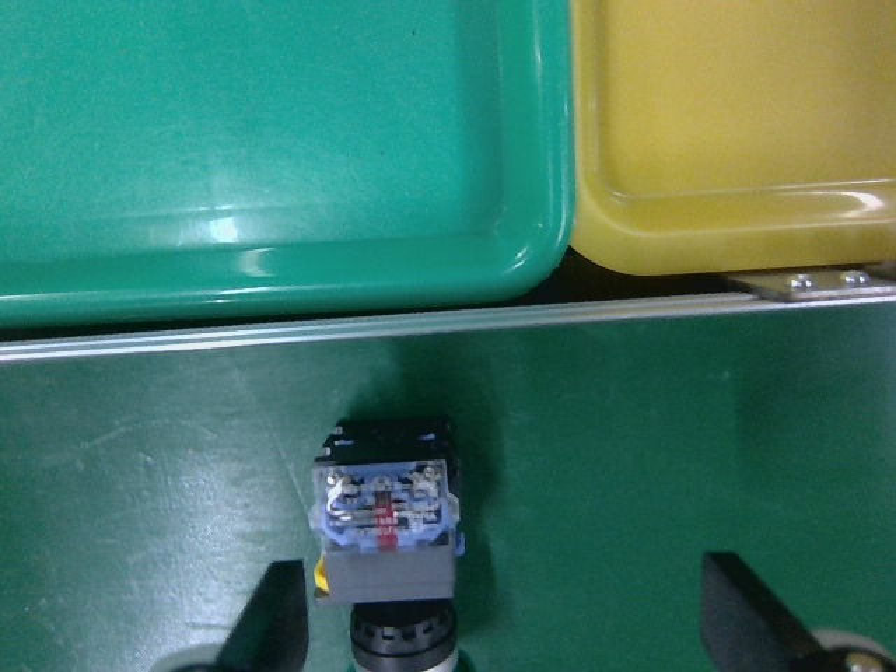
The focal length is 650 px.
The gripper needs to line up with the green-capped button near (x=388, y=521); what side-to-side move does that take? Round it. Estimate: 3 centimeters to the left.
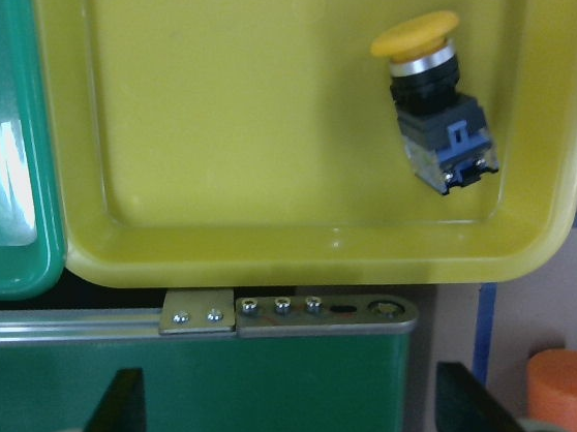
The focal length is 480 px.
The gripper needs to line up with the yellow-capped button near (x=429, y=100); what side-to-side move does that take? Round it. Estimate: 7 centimeters to the right.
